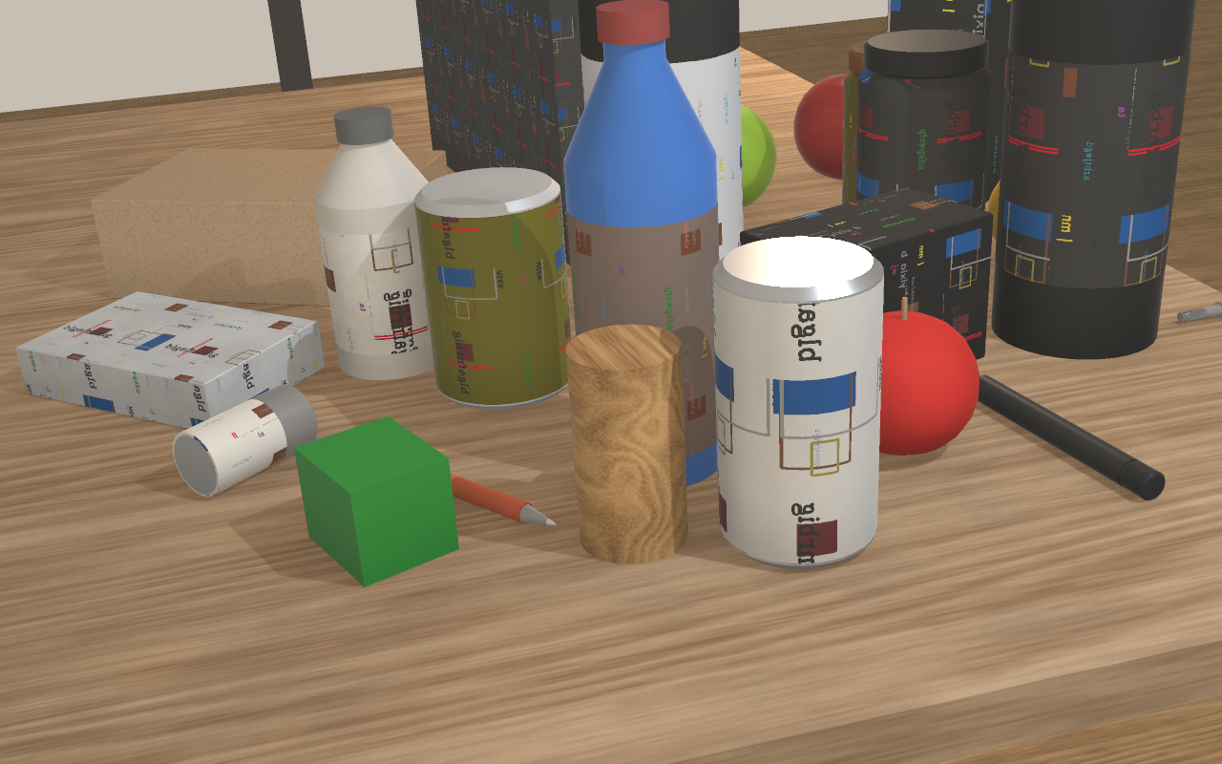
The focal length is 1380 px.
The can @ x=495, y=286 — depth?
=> about 26.8 inches
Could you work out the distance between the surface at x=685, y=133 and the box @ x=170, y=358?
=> about 12.5 inches
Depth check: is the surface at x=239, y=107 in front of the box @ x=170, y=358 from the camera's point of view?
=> nope
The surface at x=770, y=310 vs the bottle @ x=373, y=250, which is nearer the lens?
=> the surface at x=770, y=310
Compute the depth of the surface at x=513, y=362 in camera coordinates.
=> about 27.5 inches
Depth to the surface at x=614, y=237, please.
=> about 22.7 inches
